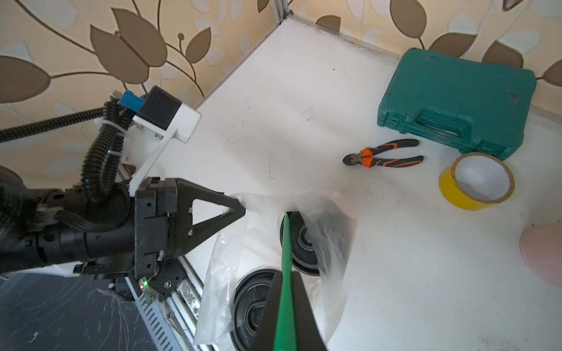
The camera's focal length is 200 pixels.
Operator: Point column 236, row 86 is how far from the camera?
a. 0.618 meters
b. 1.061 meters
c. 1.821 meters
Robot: a
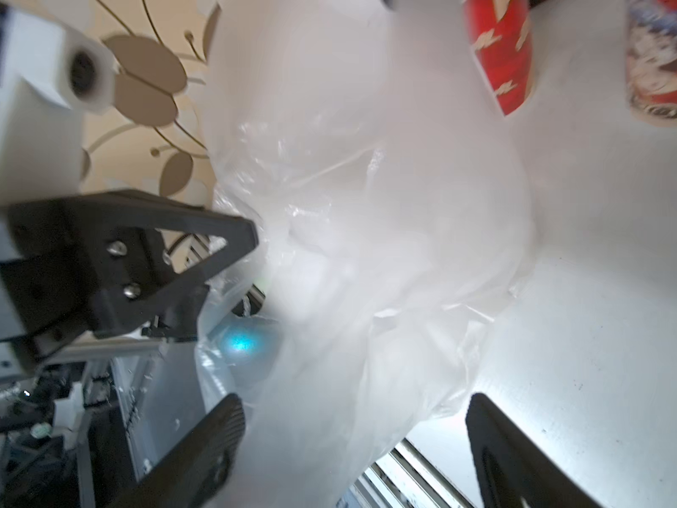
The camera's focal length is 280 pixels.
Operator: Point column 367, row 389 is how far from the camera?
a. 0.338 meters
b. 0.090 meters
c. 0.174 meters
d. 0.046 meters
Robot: a
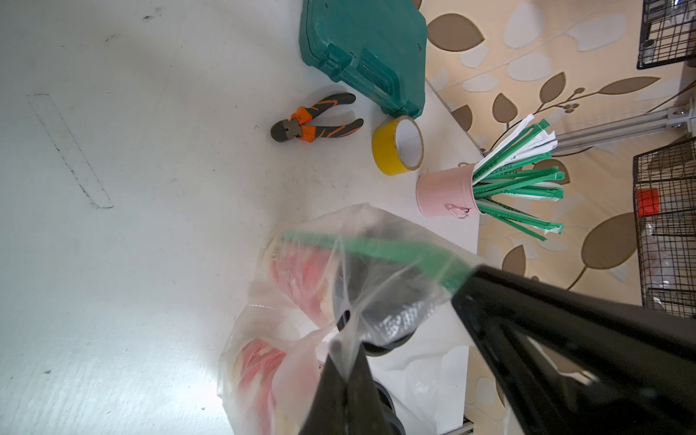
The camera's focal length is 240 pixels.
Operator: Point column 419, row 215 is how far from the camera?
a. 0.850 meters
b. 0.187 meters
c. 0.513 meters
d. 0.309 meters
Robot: c
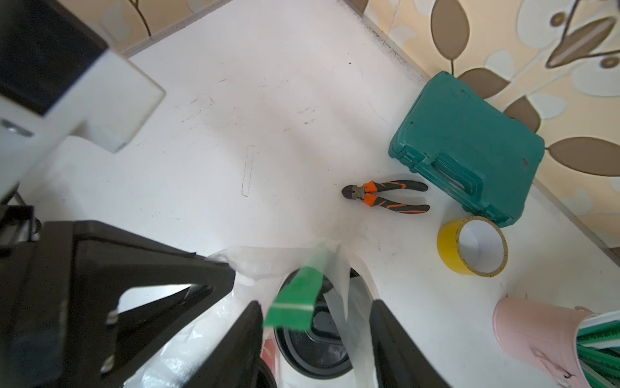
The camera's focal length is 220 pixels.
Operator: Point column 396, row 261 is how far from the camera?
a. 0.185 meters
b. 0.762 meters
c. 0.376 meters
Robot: c
